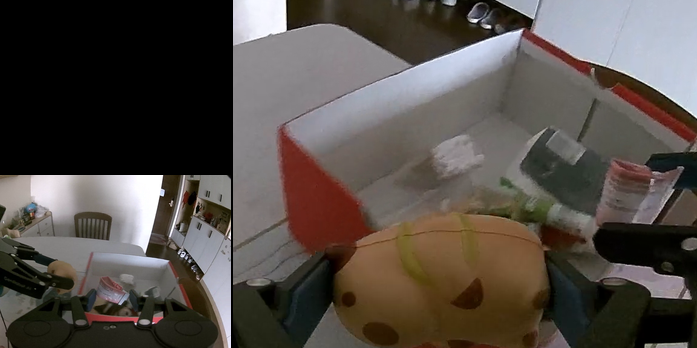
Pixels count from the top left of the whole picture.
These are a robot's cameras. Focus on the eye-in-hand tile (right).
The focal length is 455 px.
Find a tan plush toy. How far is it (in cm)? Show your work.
Position in the image: (444, 295)
Opposite edges: (333, 287), (548, 283)
Size in the image = √((548 − 333)² + (287 − 283)²) = 215 px
True size ≈ 6.5 cm
Depth = focal length × true size ÷ size in the image = 455 × 6.5 ÷ 215 = 13.8 cm
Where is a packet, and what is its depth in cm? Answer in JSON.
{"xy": [629, 189], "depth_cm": 18.1}
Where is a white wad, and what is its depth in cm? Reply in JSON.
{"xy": [456, 156], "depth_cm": 35.6}
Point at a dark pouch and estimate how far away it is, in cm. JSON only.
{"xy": [562, 165], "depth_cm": 38.6}
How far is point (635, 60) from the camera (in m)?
1.830
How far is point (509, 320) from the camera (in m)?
0.126
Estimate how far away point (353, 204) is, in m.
0.251
